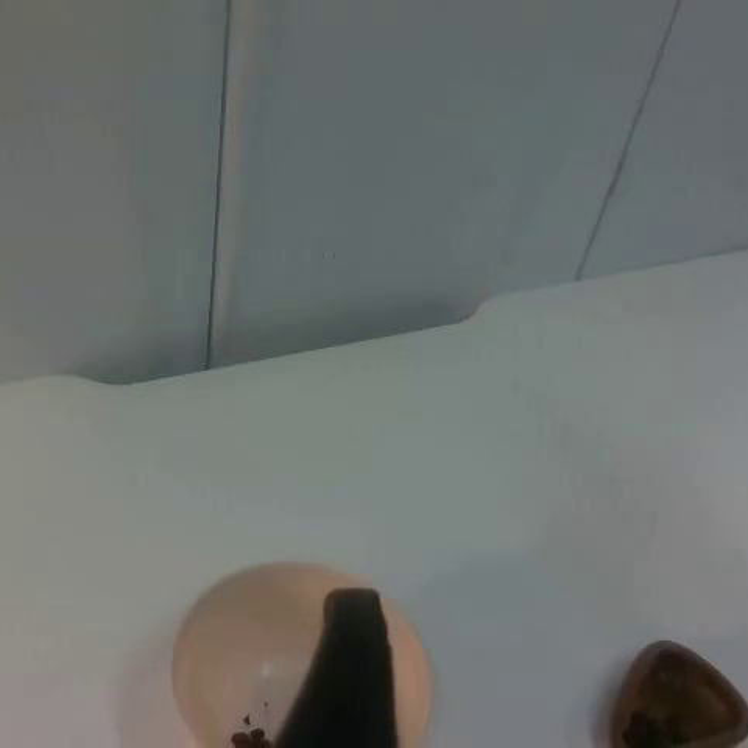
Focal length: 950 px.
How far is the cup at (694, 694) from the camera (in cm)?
61.3
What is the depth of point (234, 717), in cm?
57.0
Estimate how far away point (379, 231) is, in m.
0.825
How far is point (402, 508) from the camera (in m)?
0.717
